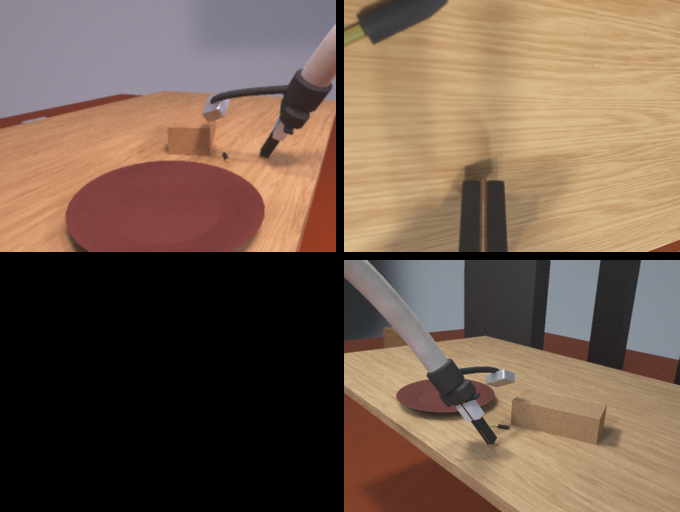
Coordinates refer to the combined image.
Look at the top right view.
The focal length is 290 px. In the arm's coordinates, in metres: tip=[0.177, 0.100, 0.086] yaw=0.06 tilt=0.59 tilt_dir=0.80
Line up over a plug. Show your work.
Plug: pixel (378, 24)
Spot straight below the gripper: (476, 179)
Error right in the picture ≈ -0.035 m
Error up in the picture ≈ 0.071 m
Picture right, in the arm's axes = (cos(yaw), sin(yaw)) = (cos(0.06), sin(0.06)) = (0.998, 0.060)
Picture up, in the arm's axes = (-sin(yaw), cos(yaw)) = (-0.060, 0.998)
Move = error right × picture right + error up × picture up = -0.035 × (0.998, 0.060) + 0.071 × (-0.060, 0.998) = (-0.039, 0.069) m
Goal = tip + move = (0.177, 0.100) + (-0.039, 0.069) = (0.138, 0.169) m
Length of the move = √((-0.039)² + 0.069²) = 0.079 m
Already lined up (within 0.02 m)? 0.079 ≥ 0.02, so no
